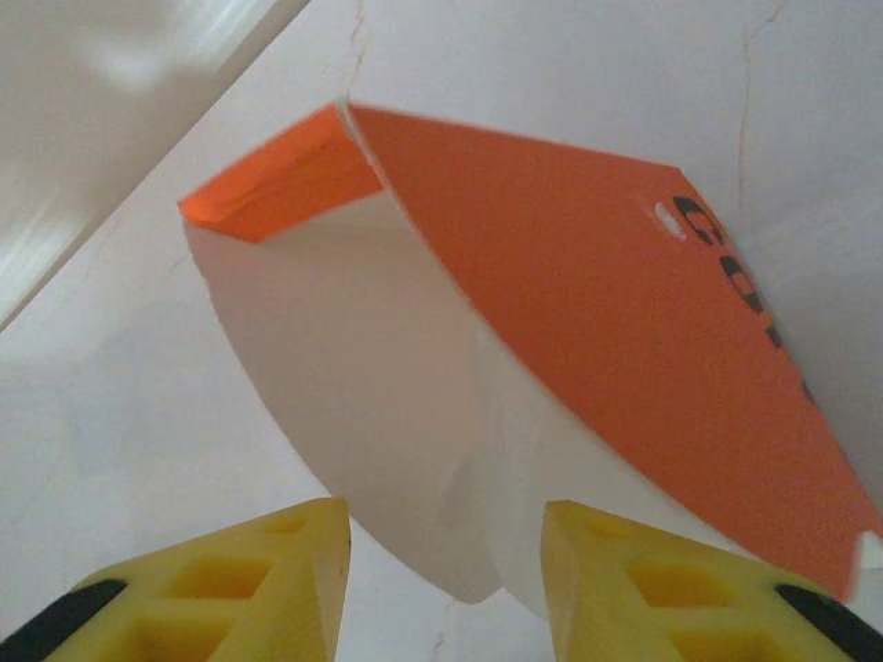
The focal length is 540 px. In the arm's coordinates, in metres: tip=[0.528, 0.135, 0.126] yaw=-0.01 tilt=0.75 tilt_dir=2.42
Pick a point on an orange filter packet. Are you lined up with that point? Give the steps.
Orange filter packet: pixel (621, 331)
Where the gripper would land if it went straight down: (630, 431)
Offset right in the picture ≈ 0.027 m
Offset up in the picture ≈ 0.034 m
Picture right, in the arm's axes = (cos(yaw), sin(yaw)) = (cos(-0.01), sin(-0.01)) = (1.000, -0.010)
Picture up, in the arm's axes = (-sin(yaw), cos(yaw)) = (0.010, 1.000)
Move = offset right × picture right + offset up × picture up = 0.027 × (1.000, -0.010) + 0.034 × (0.010, 1.000) = (0.027, 0.034) m
New position = tip + move = (0.528, 0.135) + (0.027, 0.034) = (0.555, 0.169) m
Length of the move = √(0.027² + 0.034²) = 0.043 m
Lined up (within 0.02 m)? 0.043 ≥ 0.02, so no
